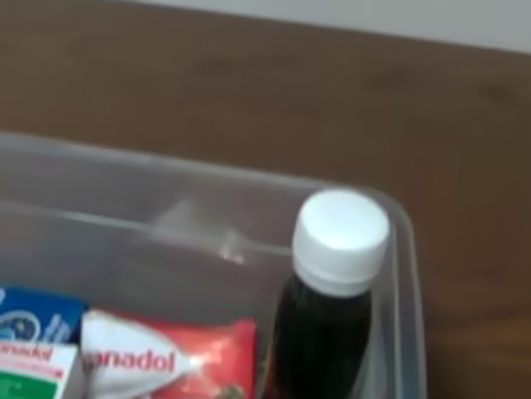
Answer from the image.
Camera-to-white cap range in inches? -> around 8.4 in
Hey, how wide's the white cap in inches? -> around 1.1 in
